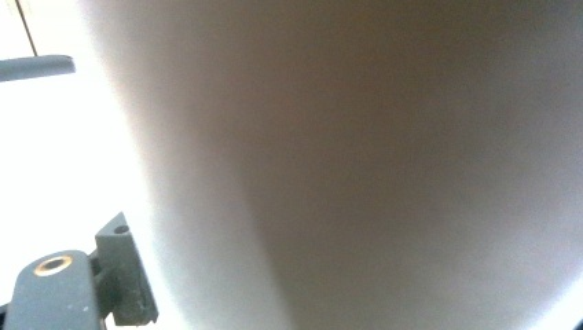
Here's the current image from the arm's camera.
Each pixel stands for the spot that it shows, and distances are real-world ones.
how far between the spot at (15, 35) and the spot at (21, 24)
A rough figure will do. Answer in a sentence. In the real scene, the spot at (15, 35) and the spot at (21, 24) are separated by 5 cm, point to point.
Is the spot at (21, 24) less than 60 cm away from where the picture was taken? True or false? False.
Distance of the spot at (15, 35) from the lens? A rough figure will do. Answer in a sentence. From the lens, the spot at (15, 35) is about 117 cm away.
